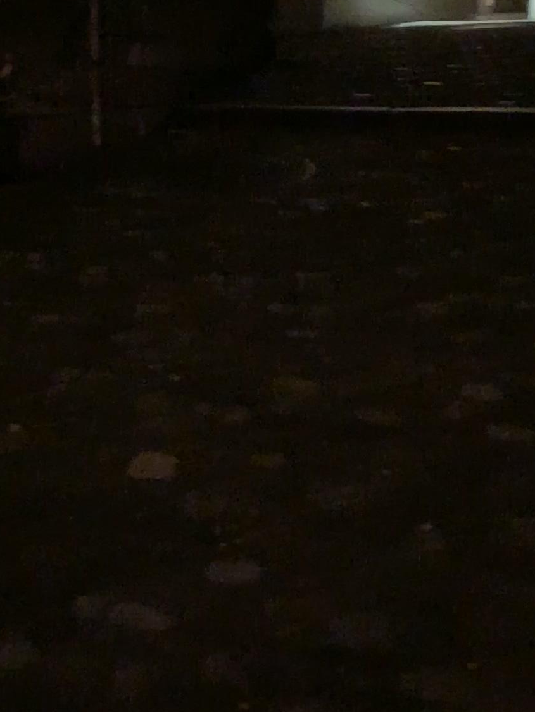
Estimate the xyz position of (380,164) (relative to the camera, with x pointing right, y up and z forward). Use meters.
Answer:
(0.47, 0.79, 4.15)

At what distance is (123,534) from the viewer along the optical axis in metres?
1.94

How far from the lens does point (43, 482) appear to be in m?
2.08

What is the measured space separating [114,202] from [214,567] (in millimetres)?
2136

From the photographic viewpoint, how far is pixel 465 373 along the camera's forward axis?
2517mm

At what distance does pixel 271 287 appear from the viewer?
296cm

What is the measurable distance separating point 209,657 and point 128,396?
0.85 m

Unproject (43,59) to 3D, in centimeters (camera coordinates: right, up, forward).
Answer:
(-110, 145, 477)

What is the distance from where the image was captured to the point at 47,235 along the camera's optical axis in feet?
11.0

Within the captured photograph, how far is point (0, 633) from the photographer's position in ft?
5.59

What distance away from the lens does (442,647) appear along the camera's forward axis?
170cm

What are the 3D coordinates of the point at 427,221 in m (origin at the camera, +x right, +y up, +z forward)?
(0.56, 0.47, 3.51)

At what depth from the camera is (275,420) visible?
2.30 meters

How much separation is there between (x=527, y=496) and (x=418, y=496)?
0.22m

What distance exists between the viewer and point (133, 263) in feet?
10.2
